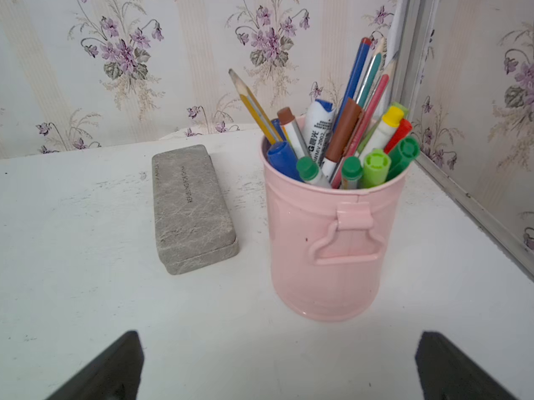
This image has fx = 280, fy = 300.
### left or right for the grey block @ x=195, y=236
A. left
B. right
A

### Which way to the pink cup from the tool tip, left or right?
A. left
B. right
B

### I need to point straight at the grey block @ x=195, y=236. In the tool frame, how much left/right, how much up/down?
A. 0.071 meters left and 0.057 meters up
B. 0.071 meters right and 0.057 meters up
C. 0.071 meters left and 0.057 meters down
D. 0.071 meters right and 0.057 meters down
C

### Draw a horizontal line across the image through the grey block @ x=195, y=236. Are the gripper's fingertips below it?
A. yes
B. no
A

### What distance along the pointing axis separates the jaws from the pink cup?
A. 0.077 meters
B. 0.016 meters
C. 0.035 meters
A

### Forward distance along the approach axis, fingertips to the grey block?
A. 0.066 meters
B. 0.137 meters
B

